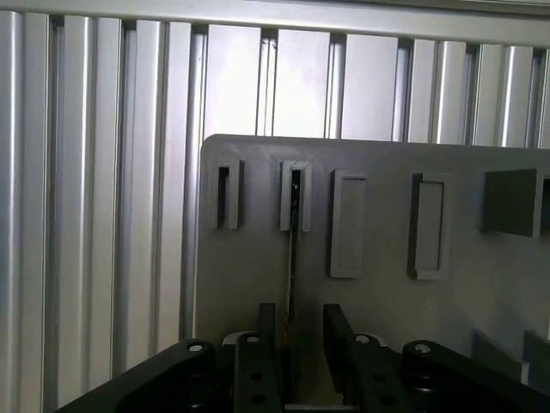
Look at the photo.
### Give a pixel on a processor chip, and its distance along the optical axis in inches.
Not visible

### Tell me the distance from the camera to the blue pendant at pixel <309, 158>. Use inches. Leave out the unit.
Can't see any blue pendant

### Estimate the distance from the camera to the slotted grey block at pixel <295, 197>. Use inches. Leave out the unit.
6.8

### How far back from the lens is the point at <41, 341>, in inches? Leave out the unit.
7.7

